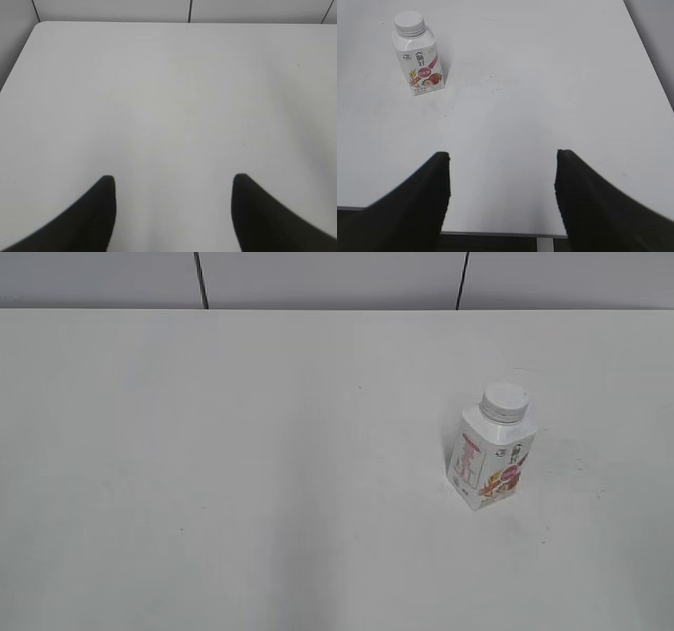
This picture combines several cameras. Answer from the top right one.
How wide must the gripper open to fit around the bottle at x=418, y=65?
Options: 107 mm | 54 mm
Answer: 54 mm
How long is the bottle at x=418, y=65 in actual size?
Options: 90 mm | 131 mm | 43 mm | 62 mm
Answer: 131 mm
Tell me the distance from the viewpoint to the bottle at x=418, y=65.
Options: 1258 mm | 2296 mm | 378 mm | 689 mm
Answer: 378 mm
